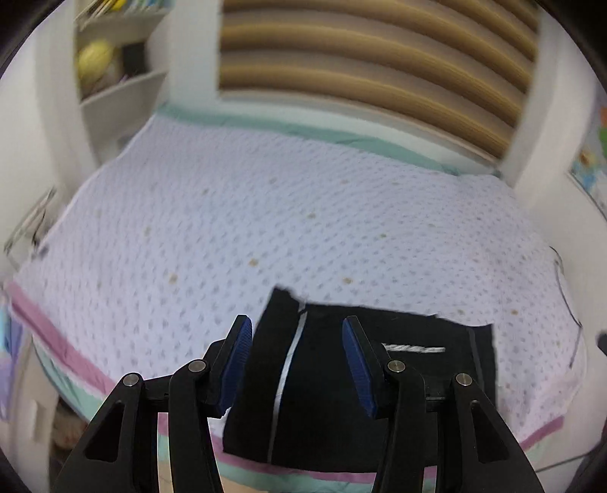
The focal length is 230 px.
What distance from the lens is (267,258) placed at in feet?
1.916

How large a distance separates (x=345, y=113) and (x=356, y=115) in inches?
1.94

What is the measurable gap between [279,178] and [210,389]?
78.9 centimetres

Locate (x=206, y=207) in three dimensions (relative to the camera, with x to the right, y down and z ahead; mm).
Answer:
(-293, -157, 668)

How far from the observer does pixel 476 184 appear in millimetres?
787

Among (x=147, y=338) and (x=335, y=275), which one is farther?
(x=335, y=275)

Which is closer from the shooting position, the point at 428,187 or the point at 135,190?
the point at 135,190

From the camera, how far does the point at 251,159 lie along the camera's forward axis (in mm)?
822

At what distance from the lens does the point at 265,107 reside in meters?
0.954

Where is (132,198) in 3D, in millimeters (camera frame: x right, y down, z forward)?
(-580, -205, 632)

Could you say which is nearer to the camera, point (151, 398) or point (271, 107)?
point (151, 398)

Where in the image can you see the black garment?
(330,398)

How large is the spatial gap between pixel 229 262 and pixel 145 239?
0.895 ft

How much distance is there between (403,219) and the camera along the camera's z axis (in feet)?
2.337

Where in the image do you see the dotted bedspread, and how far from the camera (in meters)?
[266,212], 0.688 meters

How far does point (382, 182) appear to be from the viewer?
83.6 cm

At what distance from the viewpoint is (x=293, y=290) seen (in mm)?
529

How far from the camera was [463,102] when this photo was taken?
68.7 cm

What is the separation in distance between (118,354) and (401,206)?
93.0 centimetres
